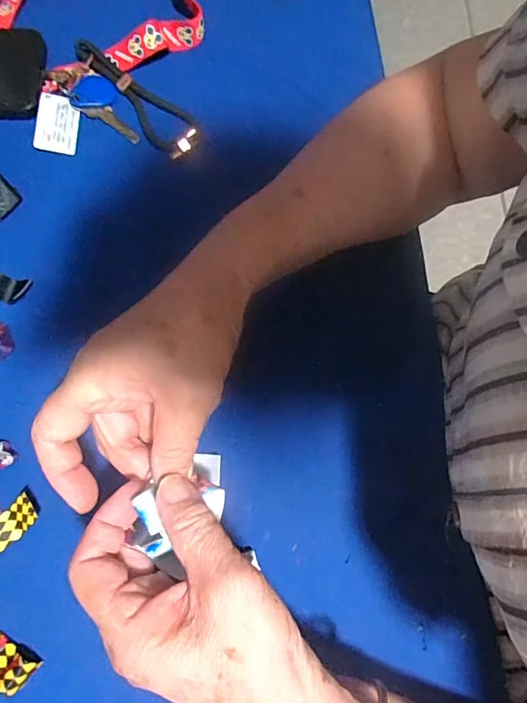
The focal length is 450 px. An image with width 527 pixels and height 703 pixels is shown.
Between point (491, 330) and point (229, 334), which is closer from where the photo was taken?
point (491, 330)

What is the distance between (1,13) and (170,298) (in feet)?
1.16

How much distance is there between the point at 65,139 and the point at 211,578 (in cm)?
34.2

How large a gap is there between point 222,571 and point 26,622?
175 millimetres

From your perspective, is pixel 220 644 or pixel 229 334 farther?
pixel 229 334

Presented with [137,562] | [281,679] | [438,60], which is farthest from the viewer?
[438,60]

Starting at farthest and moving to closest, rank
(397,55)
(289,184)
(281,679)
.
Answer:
1. (397,55)
2. (289,184)
3. (281,679)

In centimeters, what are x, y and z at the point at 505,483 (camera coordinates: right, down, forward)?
(10.0, 5.4, 18.8)

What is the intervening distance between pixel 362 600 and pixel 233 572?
0.458 feet

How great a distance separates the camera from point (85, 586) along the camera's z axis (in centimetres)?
20.9

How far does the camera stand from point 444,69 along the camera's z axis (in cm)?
30.7

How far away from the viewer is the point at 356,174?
287 millimetres

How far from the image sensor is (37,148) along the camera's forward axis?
0.36 meters

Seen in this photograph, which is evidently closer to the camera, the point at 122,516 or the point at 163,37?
the point at 122,516

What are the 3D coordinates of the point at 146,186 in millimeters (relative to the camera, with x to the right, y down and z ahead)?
(-94, -132, 365)

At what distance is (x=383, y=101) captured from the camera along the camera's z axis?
0.30m

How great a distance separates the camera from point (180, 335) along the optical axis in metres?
0.22

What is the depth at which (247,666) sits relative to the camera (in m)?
0.19

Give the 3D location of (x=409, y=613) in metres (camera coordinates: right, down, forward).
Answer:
(0.096, 0.172, 0.298)

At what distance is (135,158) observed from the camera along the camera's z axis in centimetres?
36.4

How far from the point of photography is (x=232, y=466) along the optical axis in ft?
1.03

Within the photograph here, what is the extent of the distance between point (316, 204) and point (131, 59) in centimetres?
23.3

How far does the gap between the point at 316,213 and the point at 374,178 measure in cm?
5.1
